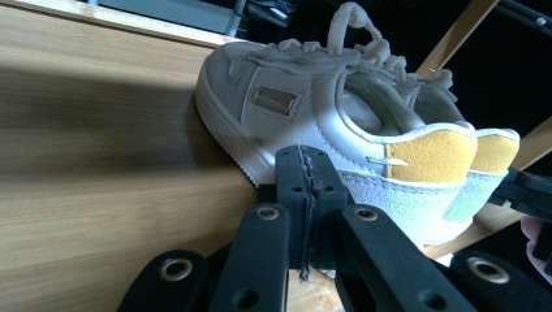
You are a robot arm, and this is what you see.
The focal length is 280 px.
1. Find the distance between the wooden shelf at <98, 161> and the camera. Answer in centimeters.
The wooden shelf at <98, 161> appears at a camera distance of 11.6 centimeters.
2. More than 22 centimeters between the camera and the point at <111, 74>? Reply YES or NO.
NO
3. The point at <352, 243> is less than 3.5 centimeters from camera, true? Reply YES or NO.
NO
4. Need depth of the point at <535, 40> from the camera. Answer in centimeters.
The range from the camera to the point at <535, 40> is 85.7 centimeters.
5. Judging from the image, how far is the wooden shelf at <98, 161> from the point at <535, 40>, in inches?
A straight line from the wooden shelf at <98, 161> to the point at <535, 40> would be 46.9 inches long.
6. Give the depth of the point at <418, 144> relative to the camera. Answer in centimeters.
In this image, the depth of the point at <418, 144> is roughly 12.2 centimeters.
